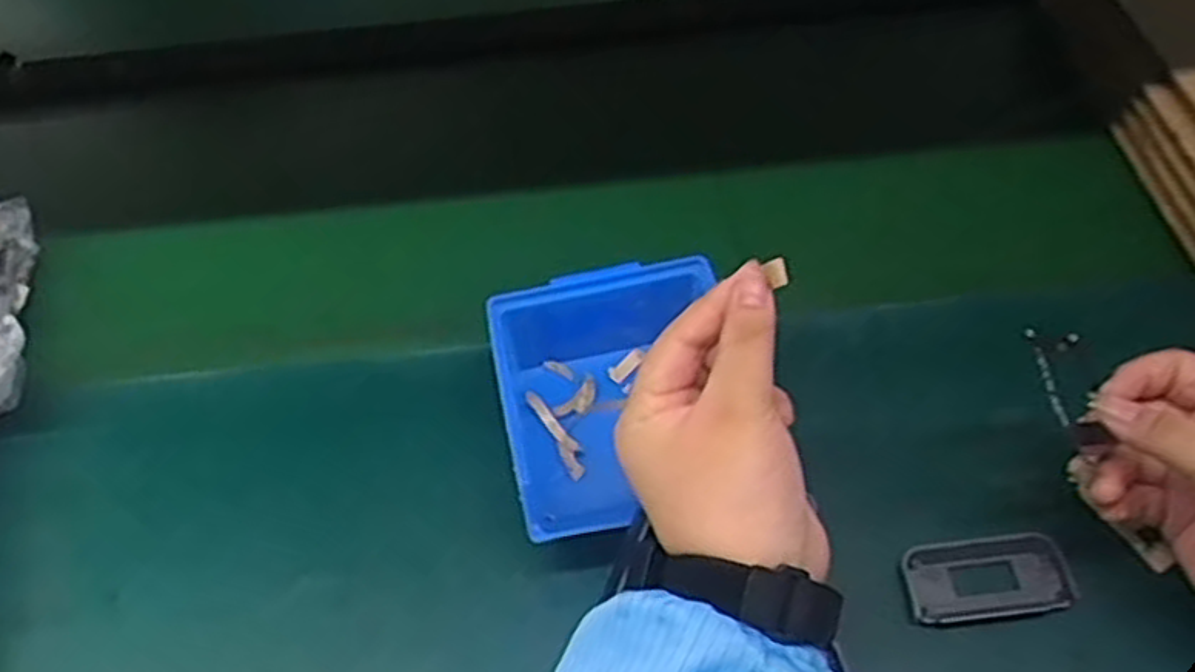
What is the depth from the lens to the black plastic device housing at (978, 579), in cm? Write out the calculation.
Edge pixels: (906, 590), (1069, 570)
Physical size across the view: about 8.0 cm
Size in the image = sqrt((1069 - 906)^2 + (590 - 570)^2) = 164 px
Focal length: about 1000 px
Distance from the camera = focal length * physical size / size in the image = 1000 * 8.0 / 164 = 48.8 cm
